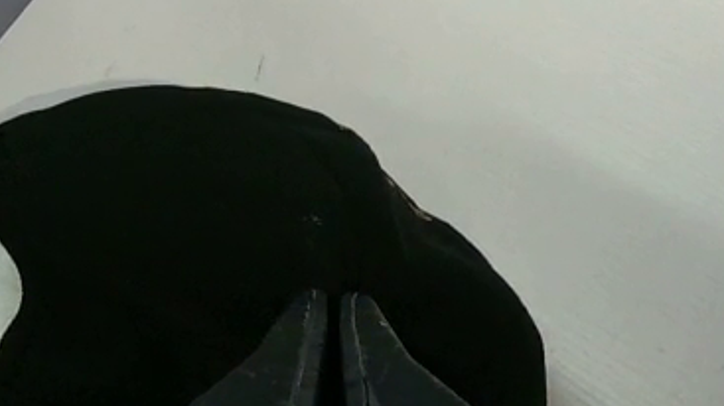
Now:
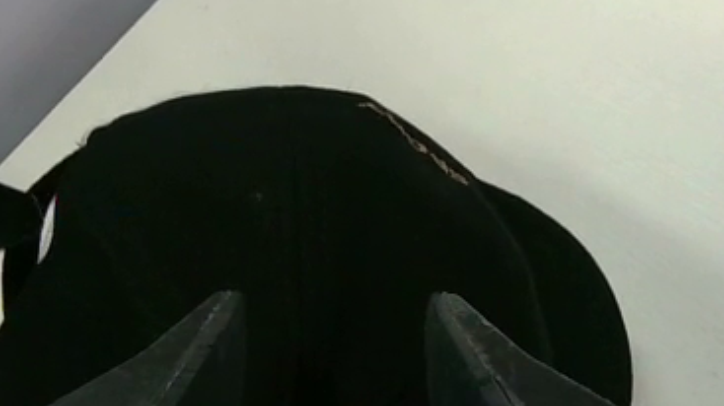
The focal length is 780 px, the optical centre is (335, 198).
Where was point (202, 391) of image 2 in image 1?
on the gripper
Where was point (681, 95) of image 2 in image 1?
[621, 52]
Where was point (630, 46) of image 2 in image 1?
[564, 0]
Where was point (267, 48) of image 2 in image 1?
[176, 21]
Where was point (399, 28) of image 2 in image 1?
out of view
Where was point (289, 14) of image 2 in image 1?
out of view
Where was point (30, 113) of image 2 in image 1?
out of view
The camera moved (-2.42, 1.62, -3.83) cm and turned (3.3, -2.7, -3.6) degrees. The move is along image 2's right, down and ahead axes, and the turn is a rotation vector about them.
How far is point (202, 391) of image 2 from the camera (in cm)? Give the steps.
Same point in image 1: it moves with the camera, so can't triangulate
Depth by eye ~ 10.8 cm
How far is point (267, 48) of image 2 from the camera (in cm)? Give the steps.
Same point in image 1: (176, 21)
Lens distortion: small
Without the rotation = (176, 21) rotated by (-3.3, 2.7, 3.6) degrees = (225, 61)
Parallax in x = 225 - 267 = -42 px
Pixels from centre = 225 - 335 = -110 px
Depth = (focal length * move right - pixels from centre * move ahead) / parallax = (780 * (-2.42) - (-110) * (-3.83)) / (-42) = (-1887.6 - 421.3) / (-42) = -2308.9 / (-42) = 55.0 cm
